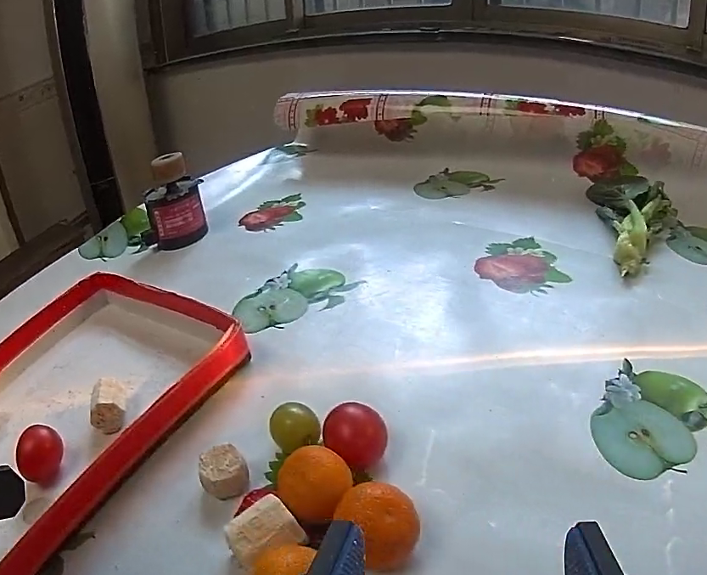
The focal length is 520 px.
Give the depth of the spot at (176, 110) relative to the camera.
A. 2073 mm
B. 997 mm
A
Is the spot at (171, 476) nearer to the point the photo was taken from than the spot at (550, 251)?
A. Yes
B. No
A
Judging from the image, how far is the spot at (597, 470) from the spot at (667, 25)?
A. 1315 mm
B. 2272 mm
A
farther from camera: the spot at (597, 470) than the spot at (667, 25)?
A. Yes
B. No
B
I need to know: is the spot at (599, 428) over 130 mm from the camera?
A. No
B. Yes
B
